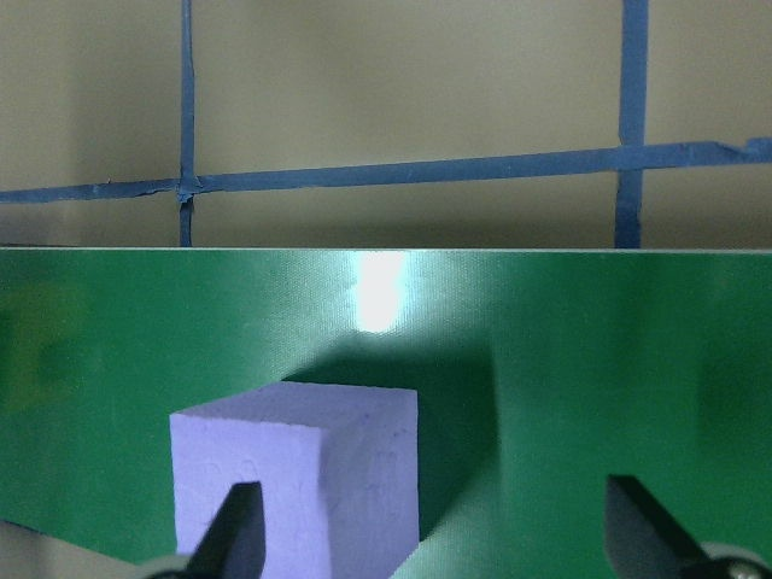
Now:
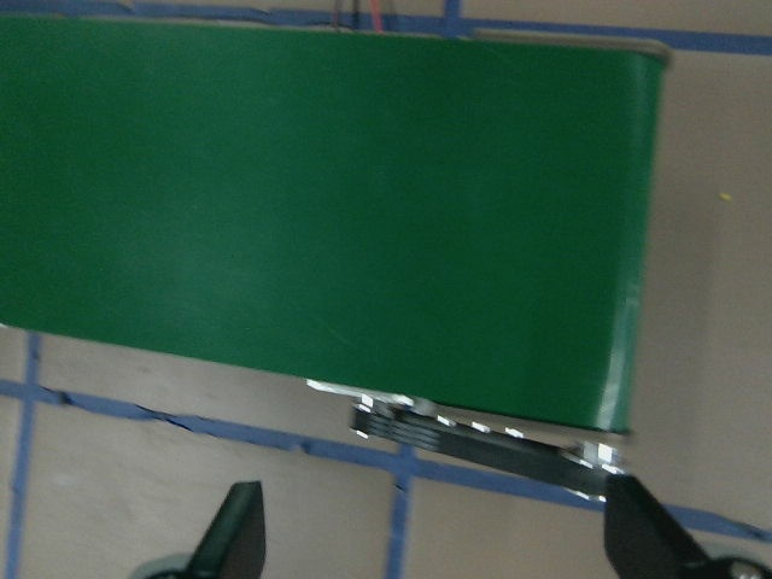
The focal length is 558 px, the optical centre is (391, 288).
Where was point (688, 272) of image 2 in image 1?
out of view
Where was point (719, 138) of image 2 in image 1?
out of view
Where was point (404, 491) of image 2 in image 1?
out of view
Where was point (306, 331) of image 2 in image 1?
out of view
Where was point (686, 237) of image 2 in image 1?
out of view
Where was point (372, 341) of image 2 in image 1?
out of view
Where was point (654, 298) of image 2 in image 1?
out of view
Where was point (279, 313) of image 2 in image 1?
out of view
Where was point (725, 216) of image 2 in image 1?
out of view
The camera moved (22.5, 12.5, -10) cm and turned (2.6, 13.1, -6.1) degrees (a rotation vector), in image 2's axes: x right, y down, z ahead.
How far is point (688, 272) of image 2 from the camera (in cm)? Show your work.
In image 1: out of view, so can't triangulate
Depth by eye: about 28.7 cm
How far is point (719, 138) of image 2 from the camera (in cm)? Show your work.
In image 1: out of view, so can't triangulate
Depth by eye: about 28.6 cm
